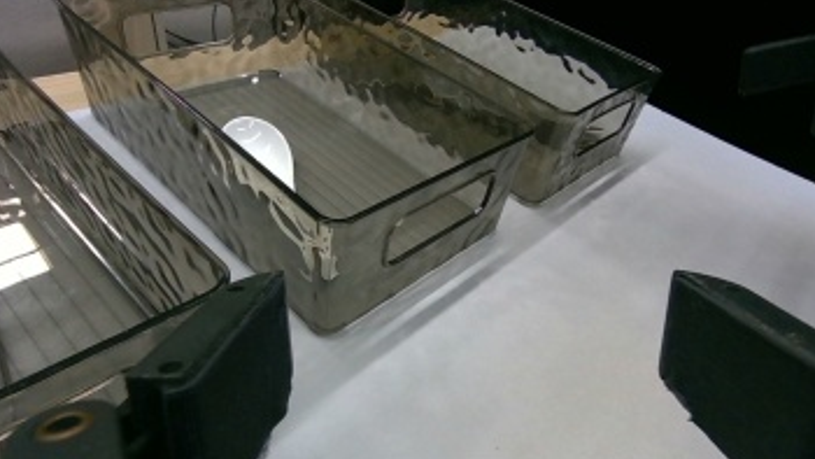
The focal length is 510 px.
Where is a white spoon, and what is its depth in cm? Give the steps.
Pixel: (257, 136)
Endpoints: (235, 117), (292, 165)
Apparent span = √((292 − 235)² + (165 − 117)²) = 75 px
Real span ≈ 4.8 cm
Depth = focal length × real span / apparent span = 510 × 4.8 / 75 = 32.6 cm
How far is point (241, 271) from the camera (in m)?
0.270
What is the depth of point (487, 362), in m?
0.259
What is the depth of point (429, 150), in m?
0.353
